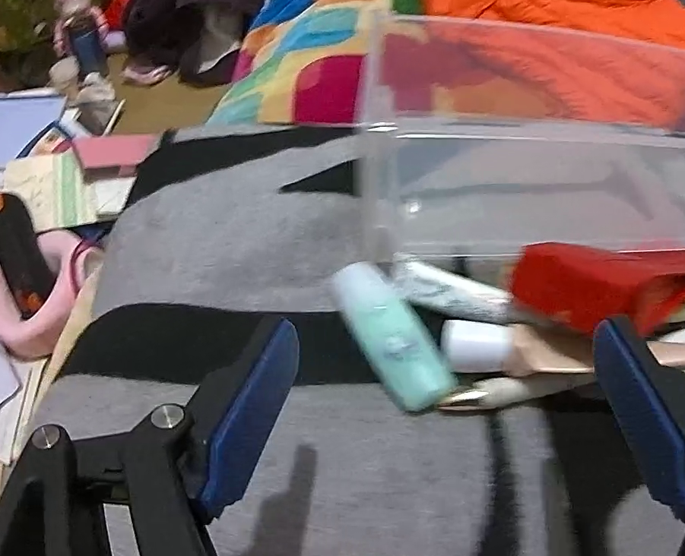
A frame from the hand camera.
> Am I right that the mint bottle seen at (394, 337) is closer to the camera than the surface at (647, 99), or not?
yes
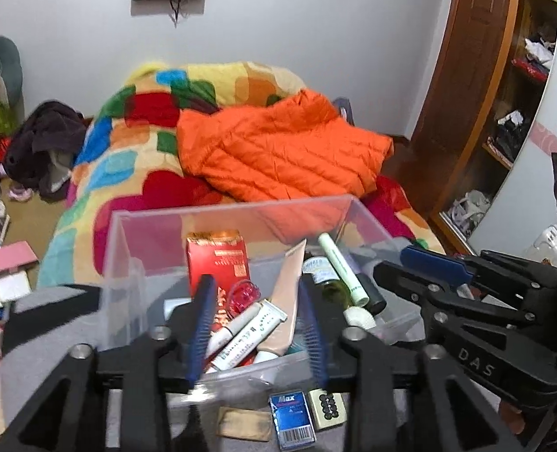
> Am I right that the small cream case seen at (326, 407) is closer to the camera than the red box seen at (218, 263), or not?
yes
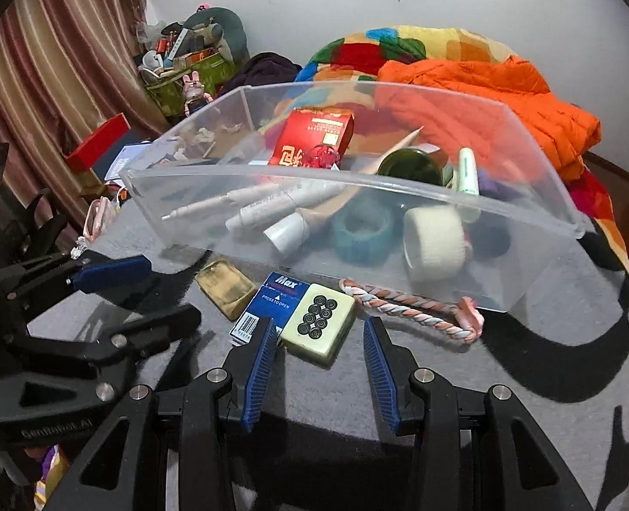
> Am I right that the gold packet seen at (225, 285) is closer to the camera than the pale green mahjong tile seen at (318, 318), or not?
no
